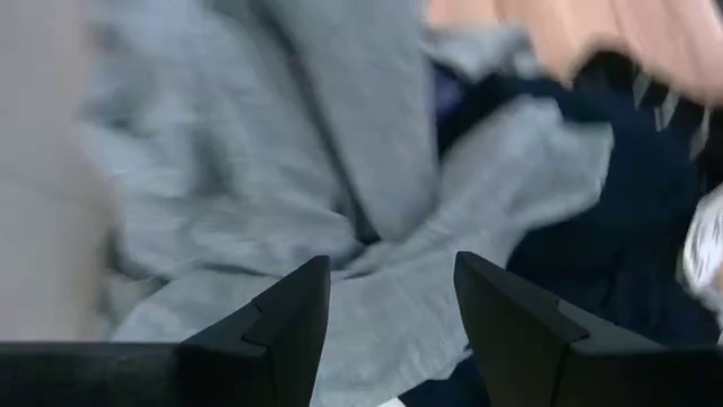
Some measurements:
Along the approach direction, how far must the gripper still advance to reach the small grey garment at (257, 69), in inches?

3.2 inches

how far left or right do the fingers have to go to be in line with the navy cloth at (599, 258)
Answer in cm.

right by 11.1 centimetres

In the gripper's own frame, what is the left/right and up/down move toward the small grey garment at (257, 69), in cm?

left by 5.9 centimetres, up by 5.8 centimetres

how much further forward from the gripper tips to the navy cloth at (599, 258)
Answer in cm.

7.1 centimetres

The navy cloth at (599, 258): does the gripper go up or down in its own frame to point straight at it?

down

